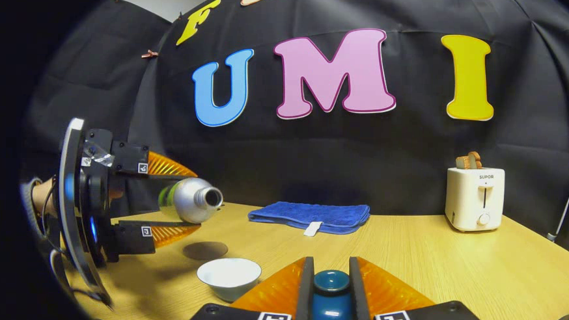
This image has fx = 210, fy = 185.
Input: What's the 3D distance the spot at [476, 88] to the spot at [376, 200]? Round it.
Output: Looks like 50 cm.
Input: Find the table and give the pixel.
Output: [472, 266]
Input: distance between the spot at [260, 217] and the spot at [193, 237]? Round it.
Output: Roughly 24 cm.
